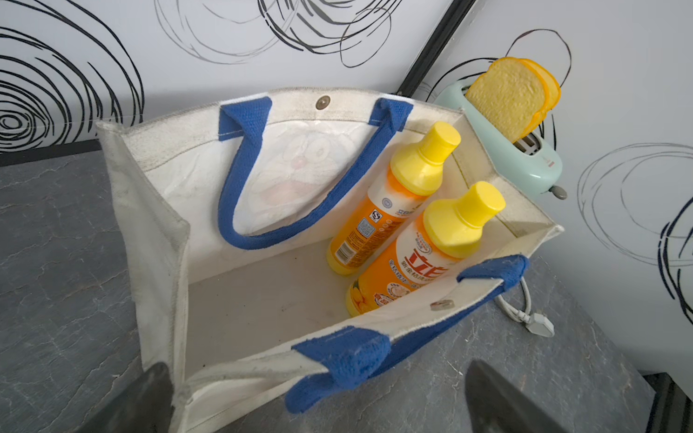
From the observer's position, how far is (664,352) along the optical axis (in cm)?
62.2

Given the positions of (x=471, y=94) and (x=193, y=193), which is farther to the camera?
(x=471, y=94)

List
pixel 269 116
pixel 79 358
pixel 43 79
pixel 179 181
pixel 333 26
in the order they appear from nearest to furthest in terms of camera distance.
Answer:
pixel 179 181
pixel 269 116
pixel 79 358
pixel 43 79
pixel 333 26

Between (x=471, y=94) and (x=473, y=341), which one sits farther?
(x=471, y=94)

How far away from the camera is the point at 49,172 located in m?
0.340

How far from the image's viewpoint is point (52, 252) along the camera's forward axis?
1.001ft

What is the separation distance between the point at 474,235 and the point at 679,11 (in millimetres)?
518

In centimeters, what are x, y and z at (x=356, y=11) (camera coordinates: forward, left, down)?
(53.0, -1.5, -33.7)

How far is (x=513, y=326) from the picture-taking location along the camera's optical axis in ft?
1.755

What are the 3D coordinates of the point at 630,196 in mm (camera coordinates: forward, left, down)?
(585, -484, -35)

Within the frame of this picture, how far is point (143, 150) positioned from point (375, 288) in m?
0.270

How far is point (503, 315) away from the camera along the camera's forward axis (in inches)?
21.20

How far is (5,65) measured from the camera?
294 mm

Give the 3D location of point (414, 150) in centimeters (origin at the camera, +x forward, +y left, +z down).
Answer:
(29.7, -6.2, -5.9)

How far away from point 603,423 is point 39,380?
0.710 meters

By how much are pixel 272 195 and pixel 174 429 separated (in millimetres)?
216

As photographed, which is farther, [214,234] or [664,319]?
[664,319]

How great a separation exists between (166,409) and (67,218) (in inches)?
14.13

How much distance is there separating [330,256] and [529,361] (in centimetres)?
34.4

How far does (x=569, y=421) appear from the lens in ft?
1.608

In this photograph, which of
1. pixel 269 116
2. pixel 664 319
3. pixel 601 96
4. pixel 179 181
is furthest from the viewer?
pixel 664 319

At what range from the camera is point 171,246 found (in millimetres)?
141

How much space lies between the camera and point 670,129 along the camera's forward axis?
52.7cm
